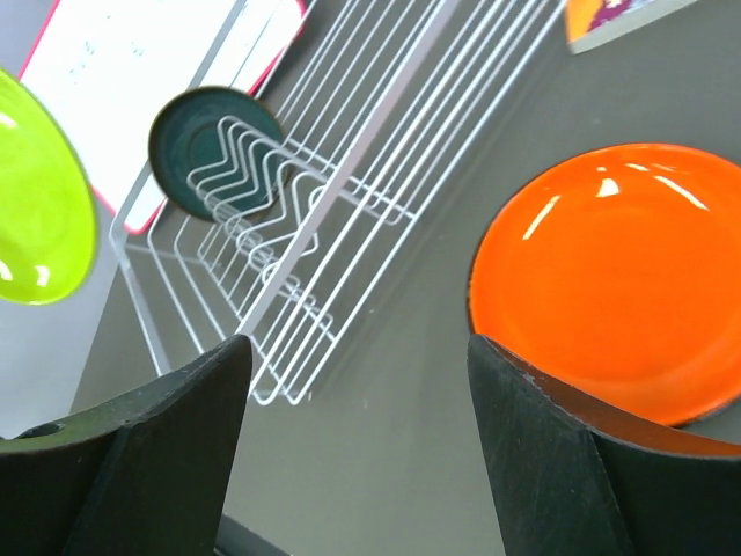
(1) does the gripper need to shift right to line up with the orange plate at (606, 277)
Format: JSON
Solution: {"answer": true}
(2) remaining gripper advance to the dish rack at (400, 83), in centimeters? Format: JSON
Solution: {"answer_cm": 15.9}
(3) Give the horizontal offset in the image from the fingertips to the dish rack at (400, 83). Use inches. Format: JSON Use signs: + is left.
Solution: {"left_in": -0.8}
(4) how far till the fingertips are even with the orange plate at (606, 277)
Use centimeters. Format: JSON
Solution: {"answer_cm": 7.6}
